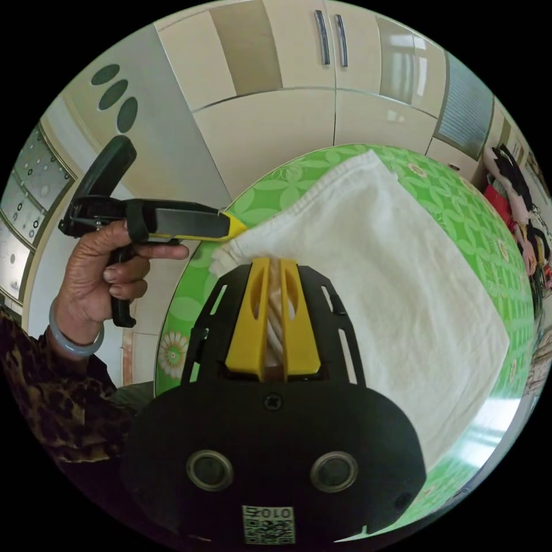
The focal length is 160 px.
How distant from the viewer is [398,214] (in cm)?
14.5

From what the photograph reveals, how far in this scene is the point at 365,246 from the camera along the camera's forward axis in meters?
0.141

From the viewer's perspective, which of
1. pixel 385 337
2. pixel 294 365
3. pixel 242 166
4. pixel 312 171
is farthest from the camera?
pixel 242 166

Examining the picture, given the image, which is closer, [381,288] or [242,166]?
[381,288]

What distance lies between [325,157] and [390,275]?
27.4 cm

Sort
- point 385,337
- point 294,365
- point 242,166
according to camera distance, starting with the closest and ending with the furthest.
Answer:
point 294,365 < point 385,337 < point 242,166

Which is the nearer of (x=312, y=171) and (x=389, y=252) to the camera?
(x=389, y=252)

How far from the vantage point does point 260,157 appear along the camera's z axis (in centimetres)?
47.5

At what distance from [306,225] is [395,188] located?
139mm

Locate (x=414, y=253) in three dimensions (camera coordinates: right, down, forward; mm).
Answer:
(145, -29, 129)

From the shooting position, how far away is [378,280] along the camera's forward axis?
0.430 ft

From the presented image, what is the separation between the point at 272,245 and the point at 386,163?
1.080ft

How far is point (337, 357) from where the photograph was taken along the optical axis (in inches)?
2.44

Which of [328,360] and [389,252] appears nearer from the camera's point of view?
[328,360]

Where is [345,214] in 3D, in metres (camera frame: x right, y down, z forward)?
(0.075, -0.072, 0.154)

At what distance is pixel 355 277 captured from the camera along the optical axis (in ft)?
0.451

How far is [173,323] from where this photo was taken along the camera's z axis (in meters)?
0.181

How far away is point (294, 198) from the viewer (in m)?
0.221

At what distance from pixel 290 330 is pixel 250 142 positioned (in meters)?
0.603

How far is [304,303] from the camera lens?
0.279 ft

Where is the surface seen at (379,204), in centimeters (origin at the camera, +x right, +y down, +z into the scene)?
(11.5, -8.4, 14.4)

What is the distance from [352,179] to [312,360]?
190 millimetres
